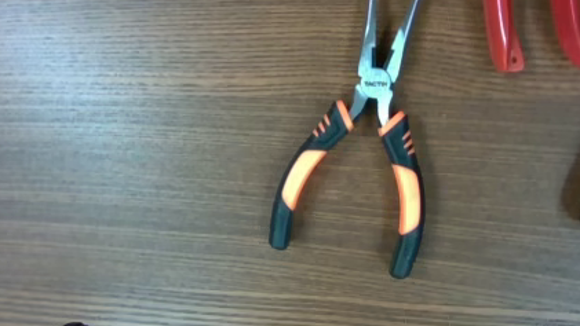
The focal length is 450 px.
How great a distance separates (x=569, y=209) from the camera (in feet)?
0.772

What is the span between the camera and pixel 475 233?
245mm

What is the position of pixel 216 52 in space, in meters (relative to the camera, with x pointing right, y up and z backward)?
(-0.042, 0.064, -0.268)

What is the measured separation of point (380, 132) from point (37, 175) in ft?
0.716

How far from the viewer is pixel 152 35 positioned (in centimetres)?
27.4

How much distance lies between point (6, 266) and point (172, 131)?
0.149 m

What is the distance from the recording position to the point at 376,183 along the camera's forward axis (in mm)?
254

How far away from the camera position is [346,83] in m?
0.255

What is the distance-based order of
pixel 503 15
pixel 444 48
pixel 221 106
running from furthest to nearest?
pixel 221 106 → pixel 444 48 → pixel 503 15

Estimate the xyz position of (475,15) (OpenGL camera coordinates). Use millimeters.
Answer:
(101, 80, -241)

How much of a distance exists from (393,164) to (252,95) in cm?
9.1

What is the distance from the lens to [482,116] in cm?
24.2

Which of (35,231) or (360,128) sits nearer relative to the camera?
(360,128)

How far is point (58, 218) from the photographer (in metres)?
0.291

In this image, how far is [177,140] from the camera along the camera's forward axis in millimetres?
274

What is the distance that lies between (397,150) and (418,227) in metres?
0.043

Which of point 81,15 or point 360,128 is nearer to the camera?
point 360,128

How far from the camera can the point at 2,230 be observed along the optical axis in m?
0.299

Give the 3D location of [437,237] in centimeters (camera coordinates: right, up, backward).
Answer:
(8.4, -4.2, -24.9)

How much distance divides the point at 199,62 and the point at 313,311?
0.163 meters

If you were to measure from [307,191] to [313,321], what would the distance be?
0.078m

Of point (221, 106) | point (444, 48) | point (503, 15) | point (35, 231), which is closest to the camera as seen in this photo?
point (503, 15)

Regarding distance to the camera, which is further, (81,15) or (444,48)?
(81,15)
